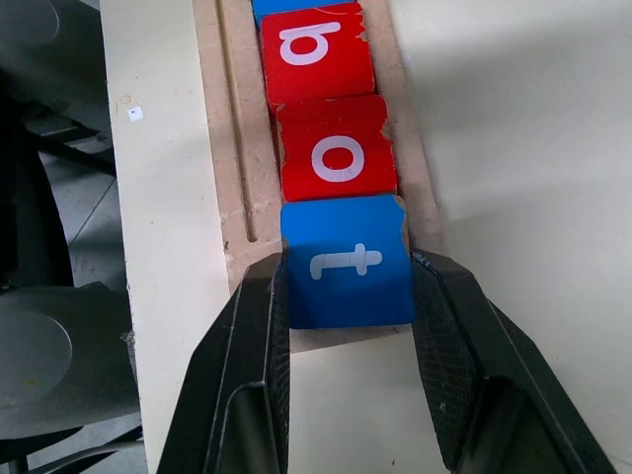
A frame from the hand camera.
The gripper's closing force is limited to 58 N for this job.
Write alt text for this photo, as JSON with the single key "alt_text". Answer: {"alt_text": "A black gripper around a blue letter tile at the end of a row of red and blue tiles on a wooden board"}
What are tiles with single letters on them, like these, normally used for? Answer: They are normally used for learning letters and spelling out words.
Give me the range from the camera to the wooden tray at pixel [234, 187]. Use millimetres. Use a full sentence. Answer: The camera depth at the wooden tray at pixel [234, 187] is 118mm.
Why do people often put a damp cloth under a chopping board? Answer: It stops the board from sliding around while they cut.
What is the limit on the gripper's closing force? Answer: 58 N
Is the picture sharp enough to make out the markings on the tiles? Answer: Yes, the white letters on the tiles are clear enough to make out.
